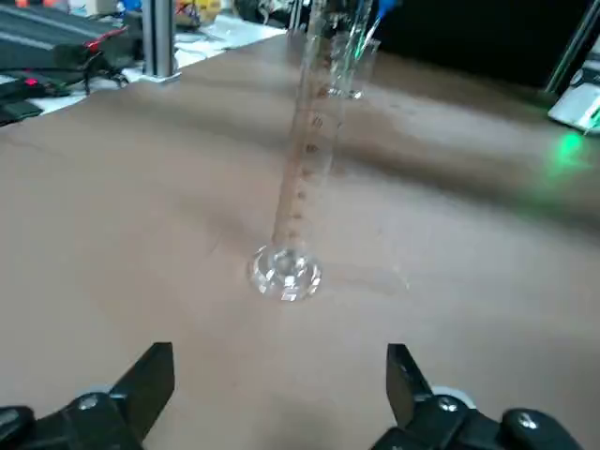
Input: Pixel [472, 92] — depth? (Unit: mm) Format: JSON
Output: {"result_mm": 1194}
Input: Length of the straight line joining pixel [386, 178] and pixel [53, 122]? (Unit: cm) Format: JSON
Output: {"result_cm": 43}
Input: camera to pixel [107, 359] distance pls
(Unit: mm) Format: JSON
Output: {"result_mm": 211}
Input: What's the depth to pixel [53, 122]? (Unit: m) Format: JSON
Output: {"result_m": 0.44}
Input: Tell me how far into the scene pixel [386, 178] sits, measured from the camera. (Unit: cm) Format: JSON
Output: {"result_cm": 49}
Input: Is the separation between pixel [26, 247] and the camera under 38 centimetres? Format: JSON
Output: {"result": true}
